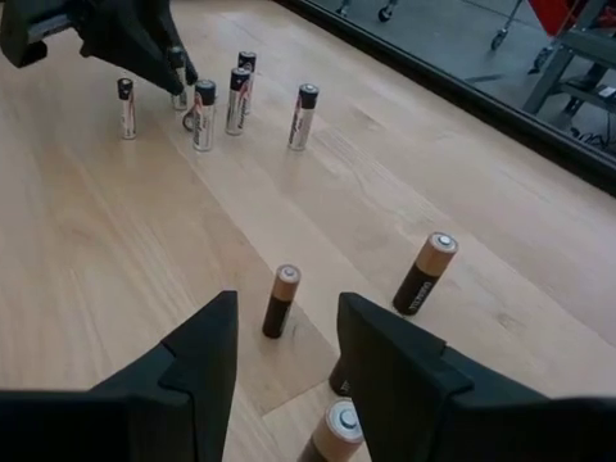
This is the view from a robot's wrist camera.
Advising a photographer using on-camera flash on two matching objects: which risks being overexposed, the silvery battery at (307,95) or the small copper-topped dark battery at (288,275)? the small copper-topped dark battery
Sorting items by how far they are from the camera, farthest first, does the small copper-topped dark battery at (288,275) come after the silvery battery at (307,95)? yes
